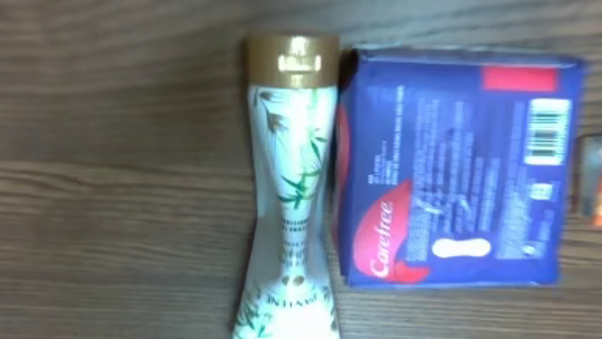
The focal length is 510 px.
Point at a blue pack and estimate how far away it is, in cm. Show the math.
Location: (457, 117)
Edge pixels: (337, 167), (566, 167)
Span in the image = 566 - 337 = 229 px
True span ≈ 11.7 cm
Distance = focal length × true span / span in the image = 510 × 11.7 / 229 = 26.1 cm
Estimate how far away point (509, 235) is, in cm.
26.7
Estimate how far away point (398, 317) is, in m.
0.343
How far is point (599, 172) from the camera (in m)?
0.291
